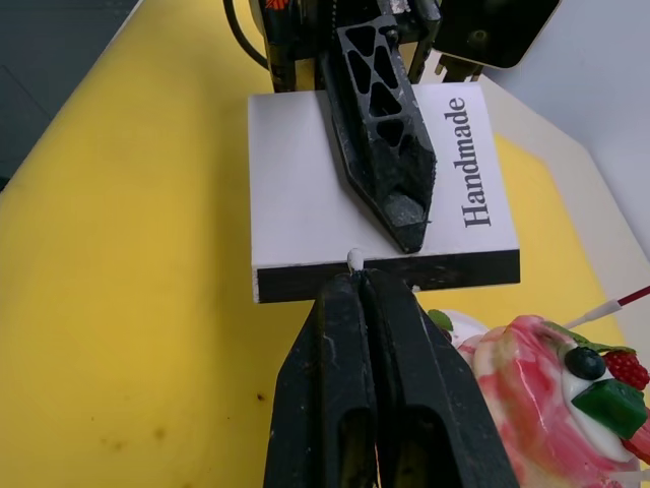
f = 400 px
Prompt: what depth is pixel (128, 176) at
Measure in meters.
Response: approximately 0.184 meters

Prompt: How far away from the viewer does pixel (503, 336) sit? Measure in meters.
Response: approximately 0.188 meters

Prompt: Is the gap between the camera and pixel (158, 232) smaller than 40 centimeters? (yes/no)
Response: yes

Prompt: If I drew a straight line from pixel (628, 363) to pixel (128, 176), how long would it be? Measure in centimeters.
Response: approximately 24.2 centimeters

